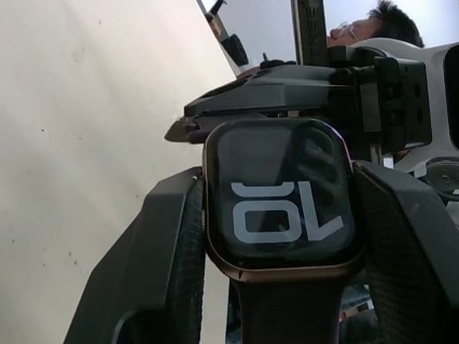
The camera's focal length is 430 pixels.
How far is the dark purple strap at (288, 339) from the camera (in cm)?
9.1
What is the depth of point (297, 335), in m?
0.089
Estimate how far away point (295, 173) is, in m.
0.095
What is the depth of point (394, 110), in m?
0.166
